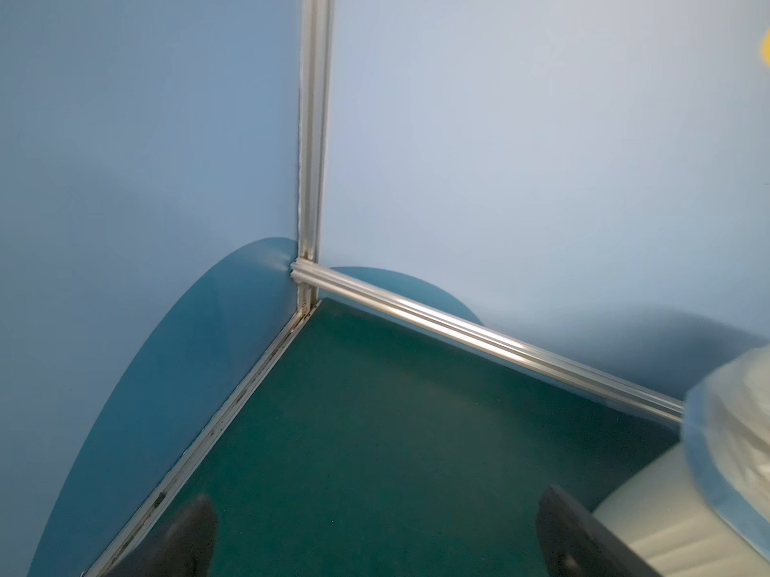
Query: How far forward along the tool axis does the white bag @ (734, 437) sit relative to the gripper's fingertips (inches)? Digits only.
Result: 4.9
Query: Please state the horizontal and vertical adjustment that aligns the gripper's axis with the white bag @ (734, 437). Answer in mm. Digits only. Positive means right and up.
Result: 294, -122
